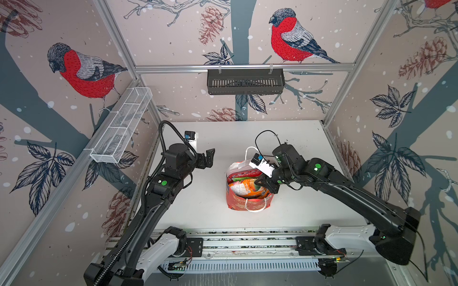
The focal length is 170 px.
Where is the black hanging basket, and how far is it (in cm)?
(238, 82), 107.7 cm
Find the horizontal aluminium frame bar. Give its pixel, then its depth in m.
(247, 71), 0.932 m
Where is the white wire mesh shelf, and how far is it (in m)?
(120, 131), 0.773 m
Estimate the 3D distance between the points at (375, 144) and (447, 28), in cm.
46.2
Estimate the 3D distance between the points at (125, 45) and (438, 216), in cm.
142.5
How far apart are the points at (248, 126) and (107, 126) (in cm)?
79.9
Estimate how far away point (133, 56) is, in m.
0.912
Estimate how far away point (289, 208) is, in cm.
85.7
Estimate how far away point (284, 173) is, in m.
0.578
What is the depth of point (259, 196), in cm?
73.7
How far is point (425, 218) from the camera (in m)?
0.606
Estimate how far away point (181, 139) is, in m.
0.608
